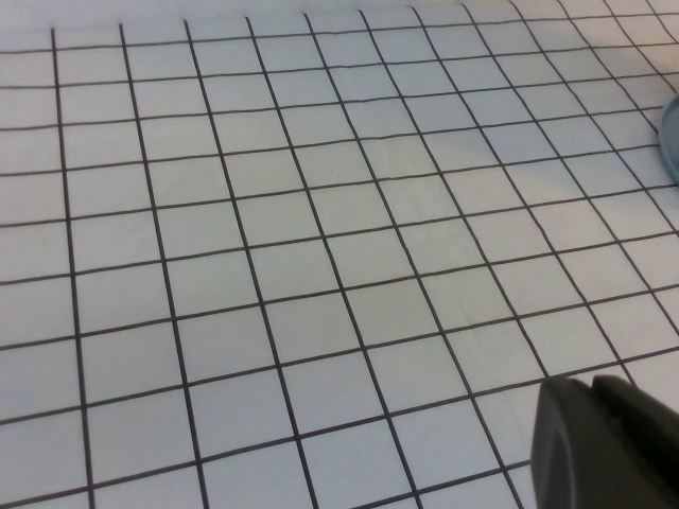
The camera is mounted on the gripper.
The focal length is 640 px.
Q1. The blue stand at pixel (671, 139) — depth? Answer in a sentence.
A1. The blue stand at pixel (671, 139) has a depth from the camera of 0.506 meters.

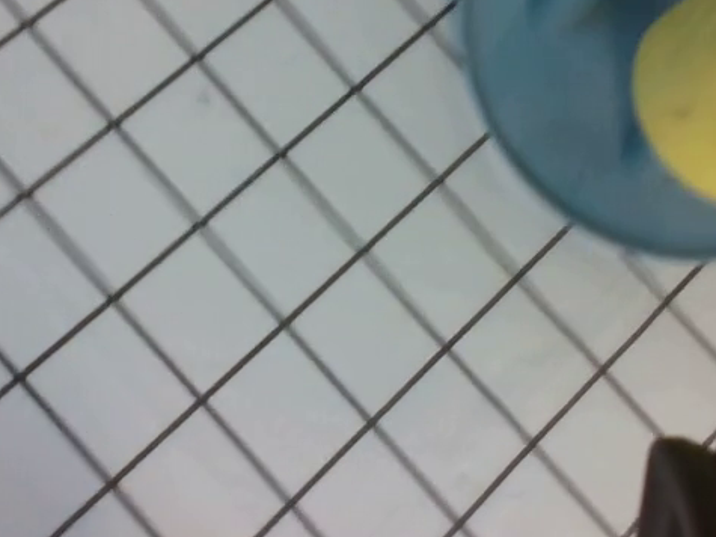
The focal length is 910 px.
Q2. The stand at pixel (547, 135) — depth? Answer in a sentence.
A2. The stand at pixel (547, 135) has a depth from the camera of 0.370 meters.

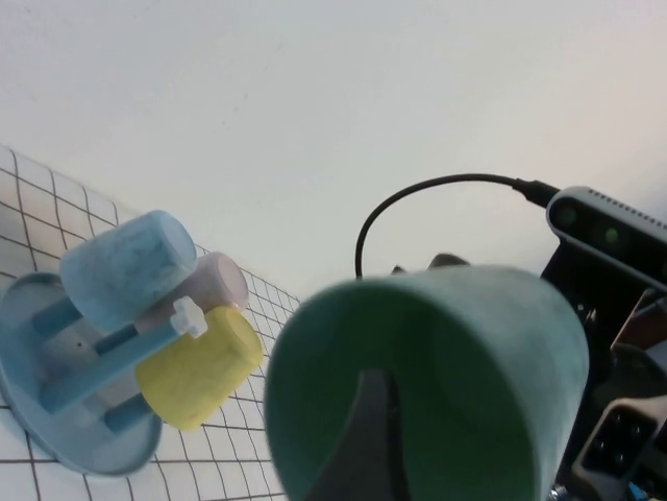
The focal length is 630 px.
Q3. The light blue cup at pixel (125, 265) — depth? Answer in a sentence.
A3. The light blue cup at pixel (125, 265) has a depth from the camera of 0.483 meters.

